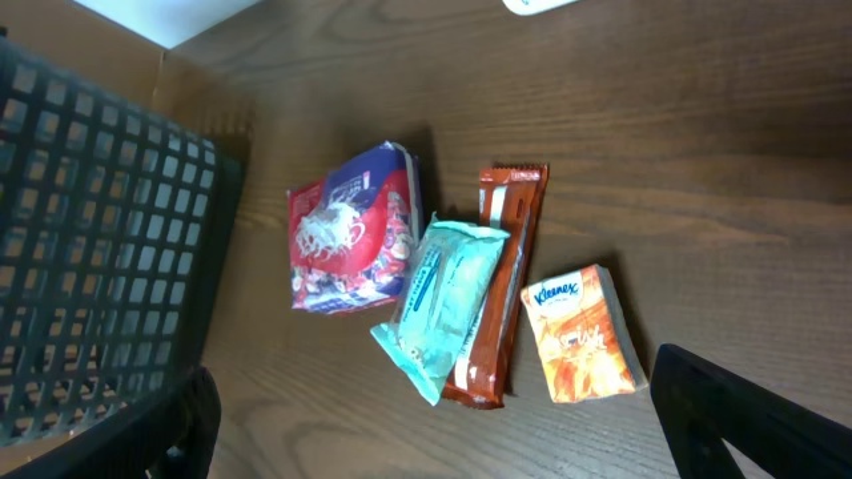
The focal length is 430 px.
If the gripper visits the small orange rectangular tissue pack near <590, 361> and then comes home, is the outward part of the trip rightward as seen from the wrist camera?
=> yes
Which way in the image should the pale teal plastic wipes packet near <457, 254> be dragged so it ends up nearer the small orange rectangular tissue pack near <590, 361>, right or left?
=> right
